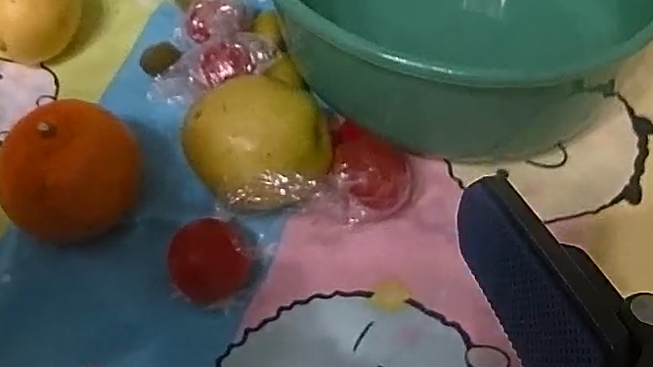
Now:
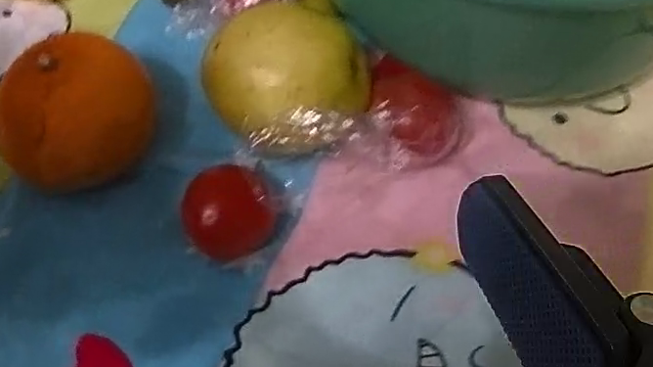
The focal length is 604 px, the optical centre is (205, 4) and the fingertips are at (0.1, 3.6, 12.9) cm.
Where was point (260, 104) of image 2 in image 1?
[236, 166]
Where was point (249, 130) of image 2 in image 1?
[226, 190]
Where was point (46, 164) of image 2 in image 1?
[44, 218]
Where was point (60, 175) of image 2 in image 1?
[56, 227]
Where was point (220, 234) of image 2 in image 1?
[202, 279]
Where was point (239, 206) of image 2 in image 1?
[218, 255]
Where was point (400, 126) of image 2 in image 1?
[357, 185]
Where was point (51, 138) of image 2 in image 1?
[48, 195]
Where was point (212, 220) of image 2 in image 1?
[195, 267]
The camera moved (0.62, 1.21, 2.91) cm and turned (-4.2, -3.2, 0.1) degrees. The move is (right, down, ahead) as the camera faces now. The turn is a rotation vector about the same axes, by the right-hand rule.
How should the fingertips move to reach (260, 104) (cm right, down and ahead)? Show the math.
Same point in image 1: (236, 166)
Lens distortion: too large to triangulate
Depth by eye ≈ 19.8 cm
Right of the camera = (x − centre x) × depth ÷ focal length = (260 − 205) × 19.8 ÷ 604 = 1.8 cm
Down from the camera = (y − centre y) × depth ÷ focal length = (104 − 4) × 19.8 ÷ 604 = 3.3 cm
Offset = (right, down, depth) − fingertips = (1.8, 3.3, 19.8) − (0.1, 3.6, 12.9) = (1.7, -0.3, 6.9) cm
If I closed now, would that point be between the fingertips? no
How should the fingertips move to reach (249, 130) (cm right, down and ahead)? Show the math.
Same point in image 1: (226, 190)
Lens distortion: too large to triangulate
Depth by eye ≈ 20.3 cm
Right of the camera = (x − centre x) × depth ÷ focal length = (249 − 205) × 20.3 ÷ 604 = 1.5 cm
Down from the camera = (y − centre y) × depth ÷ focal length = (130 − 4) × 20.3 ÷ 604 = 4.2 cm
Offset = (right, down, depth) − fingertips = (1.5, 4.2, 20.3) − (0.1, 3.6, 12.9) = (1.4, 0.6, 7.4) cm
If I closed now, would that point be between the fingertips? no
